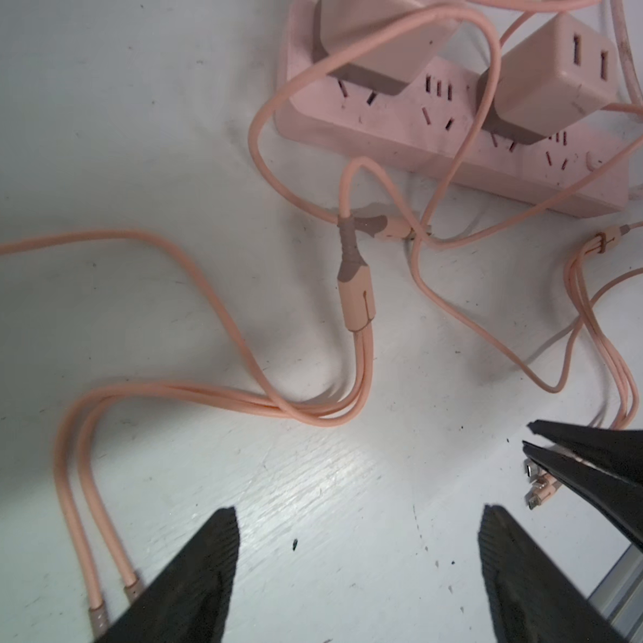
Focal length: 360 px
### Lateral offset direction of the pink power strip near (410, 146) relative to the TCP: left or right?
My answer: right.

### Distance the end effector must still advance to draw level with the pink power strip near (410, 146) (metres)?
0.120 m or so.

